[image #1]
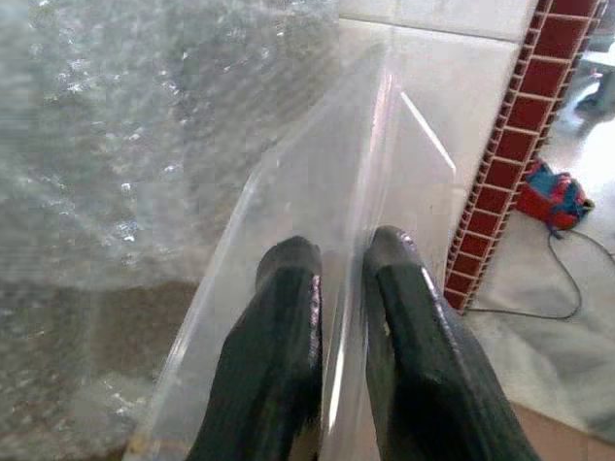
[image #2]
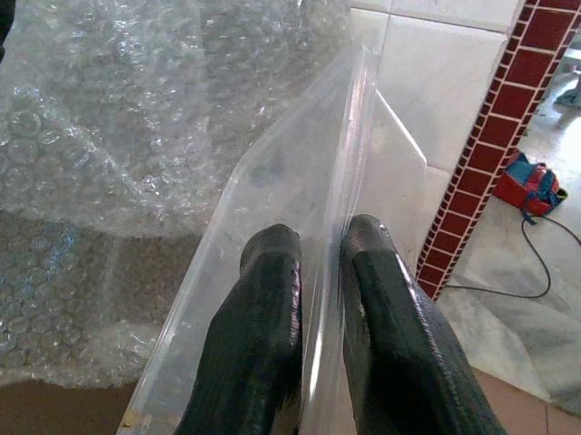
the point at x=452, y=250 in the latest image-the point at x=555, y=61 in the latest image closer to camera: point at x=555, y=61 in the latest image
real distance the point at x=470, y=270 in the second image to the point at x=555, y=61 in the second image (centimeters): 70.2
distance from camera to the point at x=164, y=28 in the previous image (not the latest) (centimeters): 15.3
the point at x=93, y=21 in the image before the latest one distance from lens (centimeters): 13.3
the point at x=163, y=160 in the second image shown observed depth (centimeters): 15.6
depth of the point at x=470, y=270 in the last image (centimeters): 105.7
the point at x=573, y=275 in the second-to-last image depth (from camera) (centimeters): 109.7
